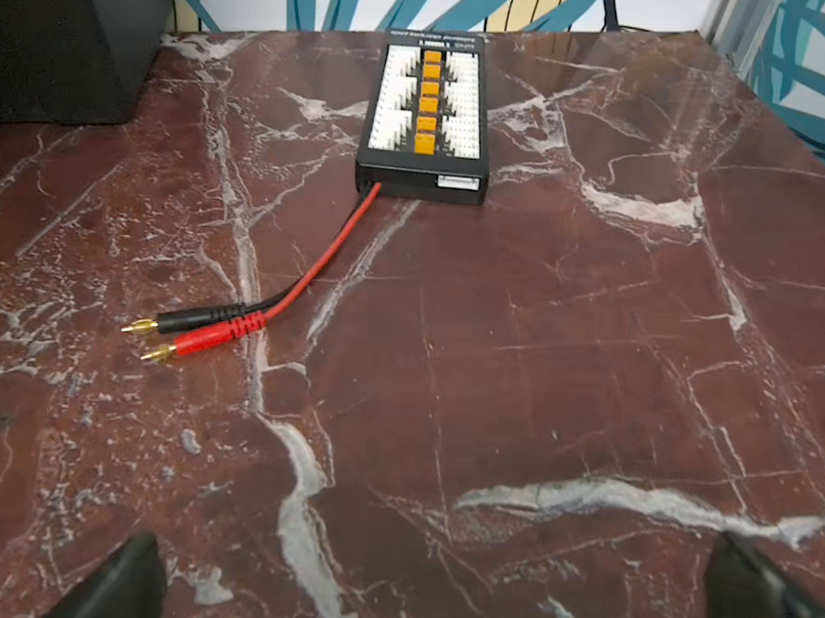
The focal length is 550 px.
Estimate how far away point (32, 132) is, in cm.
30.2
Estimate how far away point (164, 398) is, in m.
0.20
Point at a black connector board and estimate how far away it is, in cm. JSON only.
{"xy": [426, 120], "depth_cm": 30.0}
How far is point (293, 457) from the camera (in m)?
0.19
